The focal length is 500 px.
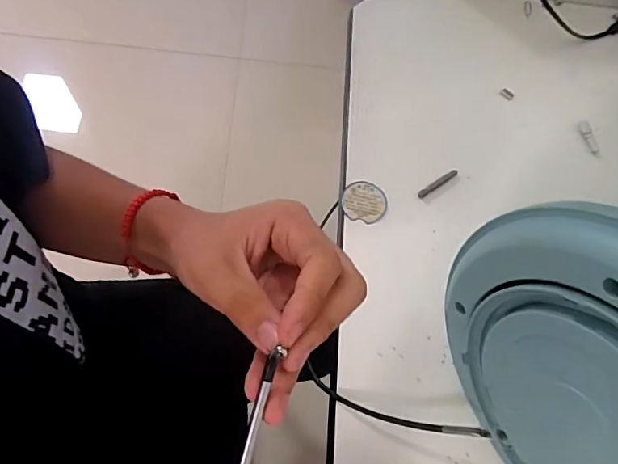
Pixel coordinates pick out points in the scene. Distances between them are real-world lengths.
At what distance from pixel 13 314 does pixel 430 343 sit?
32.1 centimetres

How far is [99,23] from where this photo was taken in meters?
1.97

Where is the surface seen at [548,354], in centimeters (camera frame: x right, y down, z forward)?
(13.7, 7.0, 28.4)

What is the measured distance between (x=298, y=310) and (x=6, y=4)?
2.11 meters

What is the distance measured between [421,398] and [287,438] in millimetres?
718

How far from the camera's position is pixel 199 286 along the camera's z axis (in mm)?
265

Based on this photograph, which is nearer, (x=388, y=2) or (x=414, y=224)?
(x=414, y=224)

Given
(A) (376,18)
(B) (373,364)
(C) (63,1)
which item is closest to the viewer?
(B) (373,364)

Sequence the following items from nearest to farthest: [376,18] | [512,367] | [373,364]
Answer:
[512,367]
[373,364]
[376,18]

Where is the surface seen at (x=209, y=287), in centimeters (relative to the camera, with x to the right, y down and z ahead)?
(-5.2, 2.9, 25.8)

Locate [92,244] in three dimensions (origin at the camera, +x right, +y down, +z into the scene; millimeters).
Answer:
(-163, 9, 375)

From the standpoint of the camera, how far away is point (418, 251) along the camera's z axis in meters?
0.46

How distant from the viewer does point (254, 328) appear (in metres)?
0.24

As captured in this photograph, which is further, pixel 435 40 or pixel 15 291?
pixel 435 40

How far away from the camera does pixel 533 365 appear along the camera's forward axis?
0.30 metres

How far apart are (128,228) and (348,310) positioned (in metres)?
0.17

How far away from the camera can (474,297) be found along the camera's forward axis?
1.081 feet

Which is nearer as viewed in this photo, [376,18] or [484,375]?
[484,375]

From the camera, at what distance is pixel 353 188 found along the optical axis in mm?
475

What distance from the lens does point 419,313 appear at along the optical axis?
0.43 metres

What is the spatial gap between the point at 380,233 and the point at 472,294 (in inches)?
5.57

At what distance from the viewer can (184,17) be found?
2.00 m

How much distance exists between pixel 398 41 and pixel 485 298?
370 millimetres
